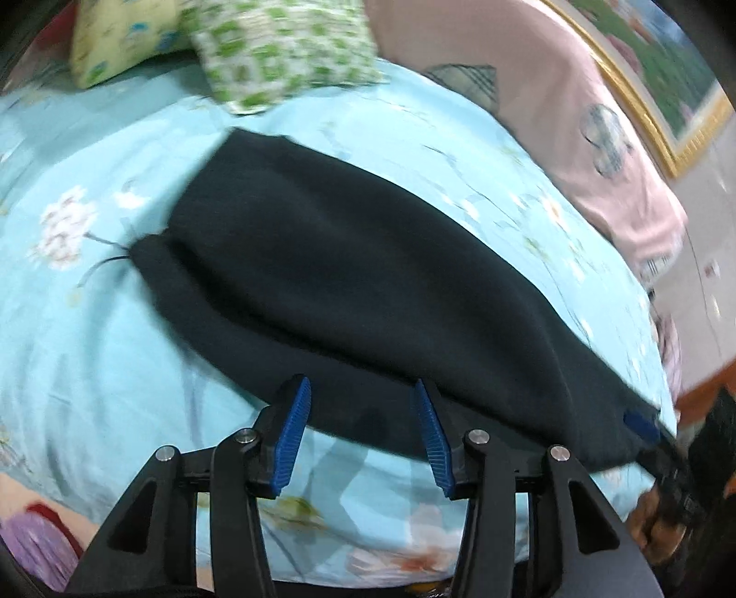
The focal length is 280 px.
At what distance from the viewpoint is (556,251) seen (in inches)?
15.50

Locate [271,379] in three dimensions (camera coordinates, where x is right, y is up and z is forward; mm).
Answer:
(-41, -32, 121)

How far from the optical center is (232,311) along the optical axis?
12.7cm

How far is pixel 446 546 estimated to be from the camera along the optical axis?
130mm

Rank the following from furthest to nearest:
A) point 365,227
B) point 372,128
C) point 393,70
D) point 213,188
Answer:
point 393,70
point 372,128
point 365,227
point 213,188

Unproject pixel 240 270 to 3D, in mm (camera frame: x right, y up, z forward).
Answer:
(-55, 18, 121)

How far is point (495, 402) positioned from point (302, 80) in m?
0.39

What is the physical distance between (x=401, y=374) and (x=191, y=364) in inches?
4.24

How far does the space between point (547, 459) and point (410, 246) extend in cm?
13.0

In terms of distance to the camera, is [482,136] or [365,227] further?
[482,136]

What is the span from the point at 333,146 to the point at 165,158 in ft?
0.52

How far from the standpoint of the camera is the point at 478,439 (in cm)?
7.2

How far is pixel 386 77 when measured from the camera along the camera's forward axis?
1.303 ft

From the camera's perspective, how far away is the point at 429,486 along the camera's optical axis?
0.455ft

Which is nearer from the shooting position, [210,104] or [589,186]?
[210,104]

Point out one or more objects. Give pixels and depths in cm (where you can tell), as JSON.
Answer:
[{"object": "pants", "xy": [350, 285], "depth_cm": 14.6}, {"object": "blue sheet", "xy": [83, 331]}]

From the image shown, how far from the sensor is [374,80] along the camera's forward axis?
37.7 centimetres

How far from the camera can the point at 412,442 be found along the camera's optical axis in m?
0.14
